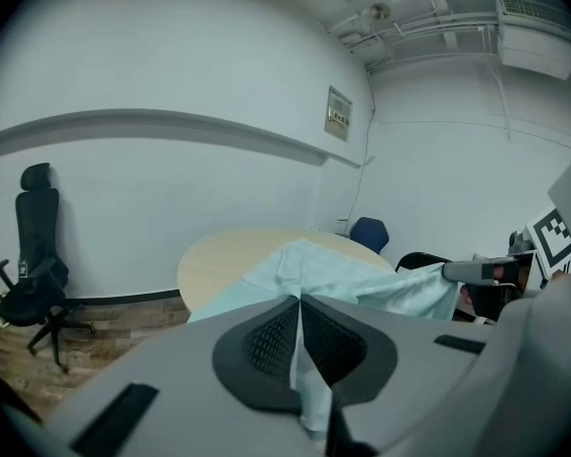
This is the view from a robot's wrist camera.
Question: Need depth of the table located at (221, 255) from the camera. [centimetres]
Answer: About 61.1 centimetres

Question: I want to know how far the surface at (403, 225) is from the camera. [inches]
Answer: About 58.7 inches

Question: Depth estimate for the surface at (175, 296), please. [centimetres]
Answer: About 110.7 centimetres

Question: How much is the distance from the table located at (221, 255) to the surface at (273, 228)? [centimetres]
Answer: About 50.9 centimetres

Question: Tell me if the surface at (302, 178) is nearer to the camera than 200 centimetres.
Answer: Yes

